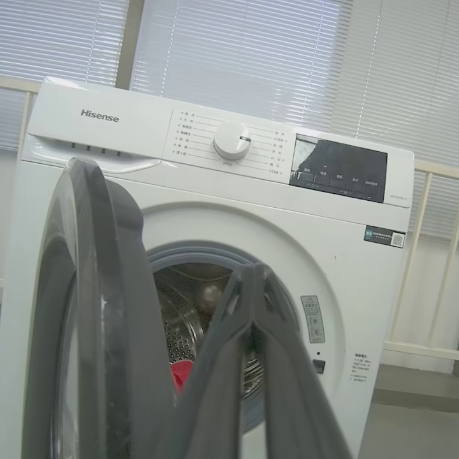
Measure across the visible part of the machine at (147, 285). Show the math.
Physical size: about 56.6 cm
Endpoints: (5, 266), (389, 319)
Size in the image = sqrt((389 - 5)^2 + (319 - 266)^2) = 388 px
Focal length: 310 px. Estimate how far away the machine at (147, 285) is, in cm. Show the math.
Distance from the camera = focal length * physical size / size in the image = 310 * 56.6 / 388 = 45.2 cm
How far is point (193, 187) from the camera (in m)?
0.450
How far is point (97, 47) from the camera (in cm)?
105.6
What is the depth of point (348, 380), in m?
0.463
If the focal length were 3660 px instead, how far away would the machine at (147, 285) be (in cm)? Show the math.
Distance from the camera = focal length * physical size / size in the image = 3660 * 56.6 / 388 = 533.9 cm
